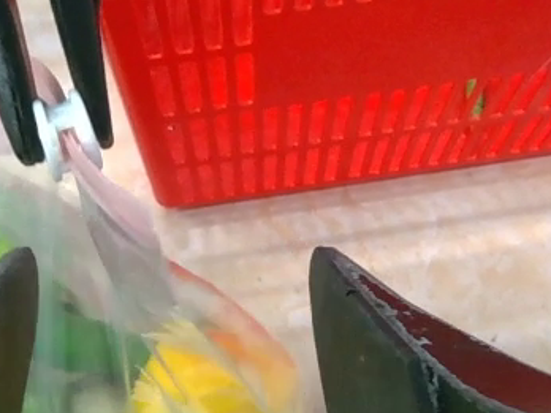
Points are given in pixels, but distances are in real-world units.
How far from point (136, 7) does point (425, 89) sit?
0.19 m

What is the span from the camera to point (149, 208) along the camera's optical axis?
48.7cm

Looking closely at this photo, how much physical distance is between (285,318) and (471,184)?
0.571ft

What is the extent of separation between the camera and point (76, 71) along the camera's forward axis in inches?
4.73

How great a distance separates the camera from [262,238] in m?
0.48

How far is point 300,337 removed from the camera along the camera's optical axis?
43.8 centimetres

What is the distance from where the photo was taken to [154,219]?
1.580 feet

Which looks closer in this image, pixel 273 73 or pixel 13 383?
pixel 13 383

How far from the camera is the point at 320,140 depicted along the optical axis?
0.44 m

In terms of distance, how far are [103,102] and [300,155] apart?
330 mm

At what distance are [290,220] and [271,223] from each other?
0.045 ft

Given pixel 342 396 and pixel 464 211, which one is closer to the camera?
pixel 342 396

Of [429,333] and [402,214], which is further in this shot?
[402,214]

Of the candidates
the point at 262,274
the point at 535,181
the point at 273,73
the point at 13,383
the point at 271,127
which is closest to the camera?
the point at 13,383

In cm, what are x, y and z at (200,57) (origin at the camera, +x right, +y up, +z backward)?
(-3.9, 7.6, -34.6)

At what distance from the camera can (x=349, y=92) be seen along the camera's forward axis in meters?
0.40

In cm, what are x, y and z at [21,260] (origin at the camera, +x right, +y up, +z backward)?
(-5.0, -1.1, -13.2)

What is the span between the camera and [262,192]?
0.48 m

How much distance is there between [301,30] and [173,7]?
0.07m

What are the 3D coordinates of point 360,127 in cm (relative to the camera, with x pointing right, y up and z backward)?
(5.2, 5.0, -44.0)

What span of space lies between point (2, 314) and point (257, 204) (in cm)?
38.1

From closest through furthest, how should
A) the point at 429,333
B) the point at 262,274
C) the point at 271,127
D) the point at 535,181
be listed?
the point at 429,333, the point at 271,127, the point at 262,274, the point at 535,181

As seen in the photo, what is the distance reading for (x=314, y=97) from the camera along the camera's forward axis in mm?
398
